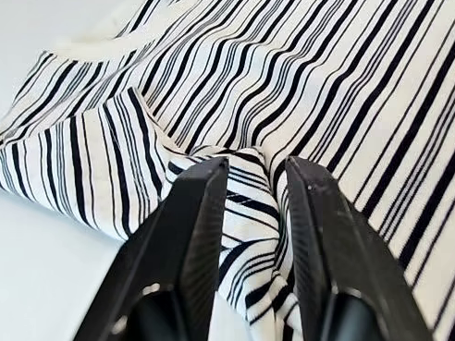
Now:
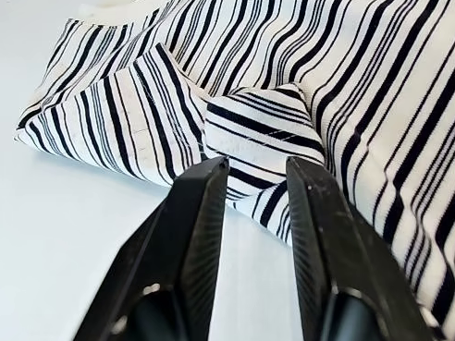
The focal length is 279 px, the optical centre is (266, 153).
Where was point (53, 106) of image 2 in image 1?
[15, 141]
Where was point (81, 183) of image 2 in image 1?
[38, 227]
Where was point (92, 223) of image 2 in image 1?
[45, 273]
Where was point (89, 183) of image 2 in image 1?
[46, 228]
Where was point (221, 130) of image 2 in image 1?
hidden
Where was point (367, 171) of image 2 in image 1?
hidden
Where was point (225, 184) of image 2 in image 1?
on the gripper
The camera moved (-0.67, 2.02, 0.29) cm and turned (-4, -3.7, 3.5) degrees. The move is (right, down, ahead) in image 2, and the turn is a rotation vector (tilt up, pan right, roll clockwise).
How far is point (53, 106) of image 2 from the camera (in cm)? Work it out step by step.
In image 1: (15, 141)
Lens distortion: small
Without the rotation = (15, 141) rotated by (4, 3.7, -3.5) degrees = (44, 137)
Disparity in y = 137 - 106 = 31 px
Pixels from centre = 137 - 153 = -16 px
Depth = (focal length · move down - pixels from centre · move ahead) / disparity = (279 · 2.02 - (-16) · 0.29) / 31 = (563.58 - (-4.64)) / 31 = 568.22 / 31 = 18.3 cm
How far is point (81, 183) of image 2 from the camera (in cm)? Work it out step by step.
In image 1: (38, 227)
Lens distortion: small
Without the rotation = (38, 227) rotated by (4, 3.7, -3.5) degrees = (74, 216)
Disparity in y = 216 - 183 = 33 px
Pixels from centre = 216 - 153 = 63 px
Depth = (focal length · move down - pixels from centre · move ahead) / disparity = (279 · 2.02 - 63 · 0.29) / 33 = (563.58 - 18.27) / 33 = 545.31 / 33 = 16.5 cm
